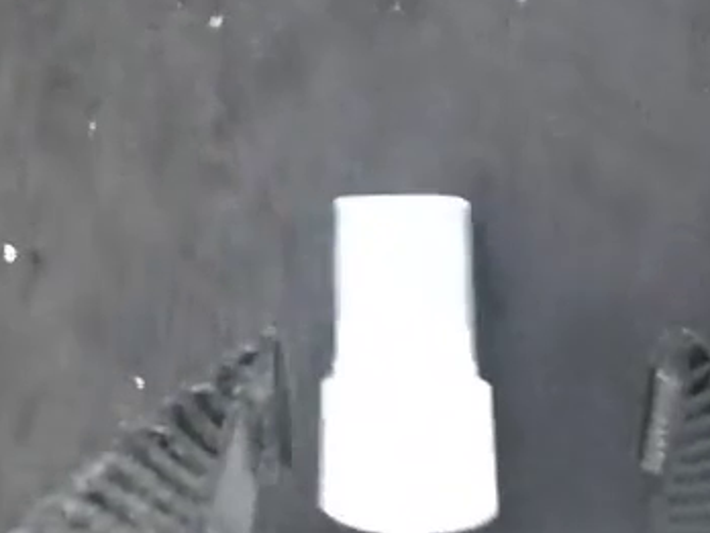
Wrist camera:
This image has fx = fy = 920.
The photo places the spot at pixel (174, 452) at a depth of 10.4 centimetres.
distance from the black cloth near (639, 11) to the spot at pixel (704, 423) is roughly 5.8 centimetres
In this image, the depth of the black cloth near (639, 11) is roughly 12.7 centimetres.
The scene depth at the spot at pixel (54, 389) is 13.8 centimetres.
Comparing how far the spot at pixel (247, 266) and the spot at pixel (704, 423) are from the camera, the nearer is the spot at pixel (704, 423).
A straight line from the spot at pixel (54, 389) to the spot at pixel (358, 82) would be 6.4 centimetres long.
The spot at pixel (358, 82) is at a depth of 13.1 centimetres.
